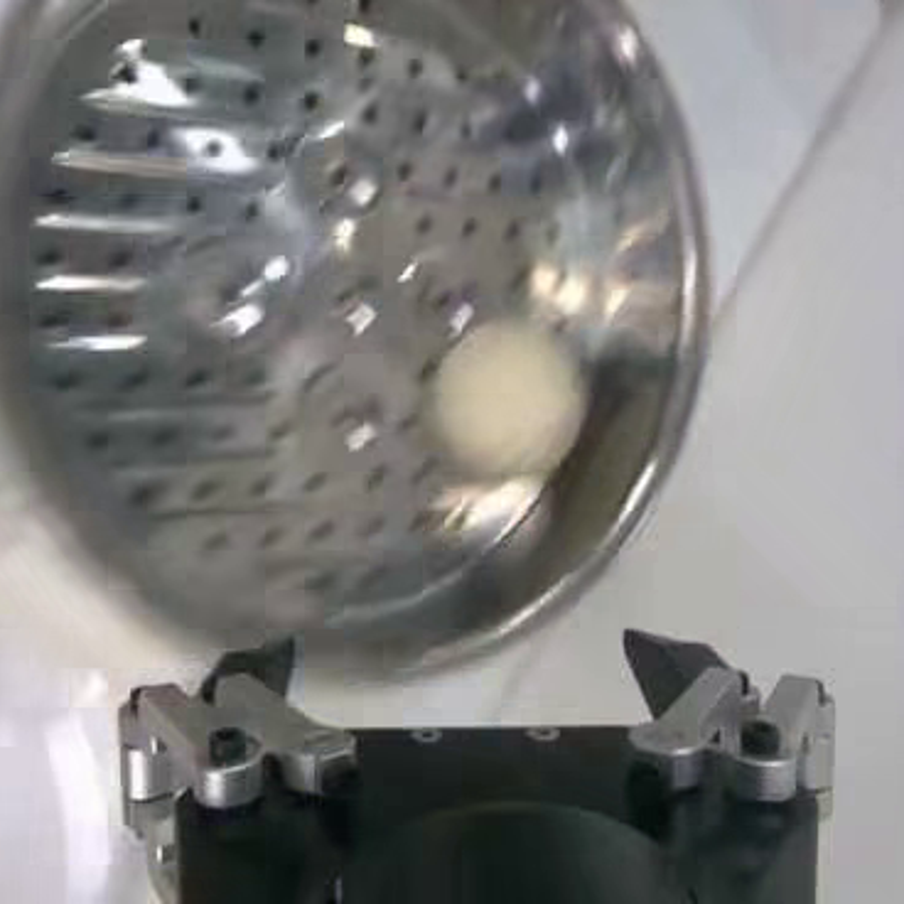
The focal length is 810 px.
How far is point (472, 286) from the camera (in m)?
0.375
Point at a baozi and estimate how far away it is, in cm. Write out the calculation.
Position in the image: (507, 396)
Opposite edges: (509, 320), (509, 477)
Apparent size = 477 - 320 = 157 px
Actual size ≈ 7.1 cm
Depth = focal length · actual size / apparent size = 810 · 7.1 / 157 = 36.6 cm
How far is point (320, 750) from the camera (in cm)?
14.9
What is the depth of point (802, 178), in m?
0.687
